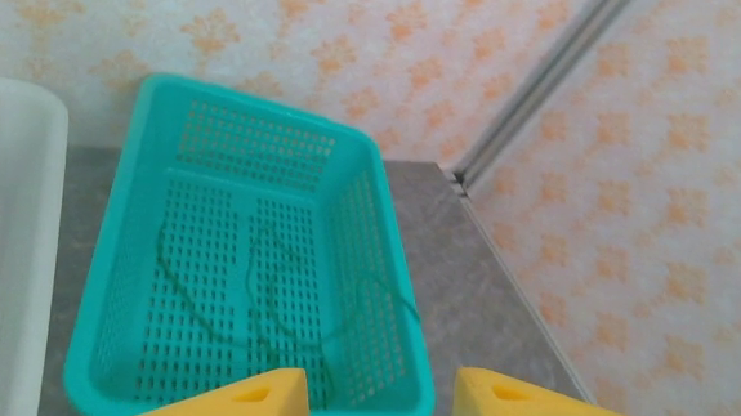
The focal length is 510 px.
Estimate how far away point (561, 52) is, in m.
0.730
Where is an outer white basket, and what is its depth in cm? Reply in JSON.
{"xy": [17, 132], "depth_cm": 42.6}
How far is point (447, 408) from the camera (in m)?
0.533
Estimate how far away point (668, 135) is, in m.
0.637
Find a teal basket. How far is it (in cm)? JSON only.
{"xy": [249, 258], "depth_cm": 53.6}
